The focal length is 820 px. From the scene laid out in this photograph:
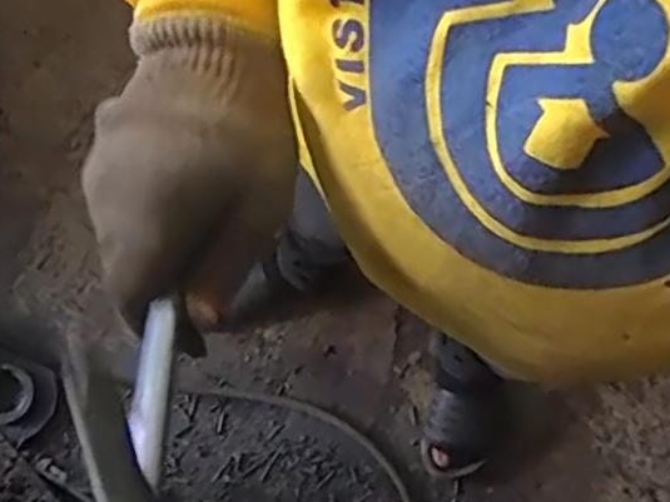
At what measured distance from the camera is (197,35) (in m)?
0.333

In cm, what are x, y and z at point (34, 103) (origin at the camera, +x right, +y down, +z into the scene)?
(-49.0, -24.1, 131.0)

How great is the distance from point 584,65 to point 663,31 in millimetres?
22

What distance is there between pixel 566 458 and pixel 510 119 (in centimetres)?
112.3

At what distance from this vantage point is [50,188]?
1.276m

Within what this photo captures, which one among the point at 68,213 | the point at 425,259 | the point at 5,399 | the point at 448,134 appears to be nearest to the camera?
the point at 448,134

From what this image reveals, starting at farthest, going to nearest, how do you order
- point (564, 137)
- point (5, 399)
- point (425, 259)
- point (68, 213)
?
point (68, 213) → point (5, 399) → point (425, 259) → point (564, 137)

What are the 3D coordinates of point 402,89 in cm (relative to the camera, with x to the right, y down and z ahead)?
(2.2, -5.2, 26.9)

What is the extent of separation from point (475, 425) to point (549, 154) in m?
1.011

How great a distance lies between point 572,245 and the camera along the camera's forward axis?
259 mm

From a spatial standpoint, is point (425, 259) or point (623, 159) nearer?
point (623, 159)

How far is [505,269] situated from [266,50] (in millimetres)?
133

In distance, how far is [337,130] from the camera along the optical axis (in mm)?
310

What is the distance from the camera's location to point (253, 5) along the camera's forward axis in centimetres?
33.4

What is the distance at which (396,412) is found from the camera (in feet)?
4.016

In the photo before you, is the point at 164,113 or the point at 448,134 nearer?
the point at 448,134

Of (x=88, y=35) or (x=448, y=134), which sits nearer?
(x=448, y=134)

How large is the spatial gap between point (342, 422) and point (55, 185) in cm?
58.0

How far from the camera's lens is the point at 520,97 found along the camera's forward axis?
23.6cm

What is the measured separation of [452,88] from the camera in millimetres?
255

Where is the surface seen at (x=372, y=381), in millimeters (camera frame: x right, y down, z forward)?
(55, 195, 1234)

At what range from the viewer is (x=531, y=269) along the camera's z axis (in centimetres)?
27.6

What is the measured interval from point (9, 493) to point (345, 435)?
1.570 ft
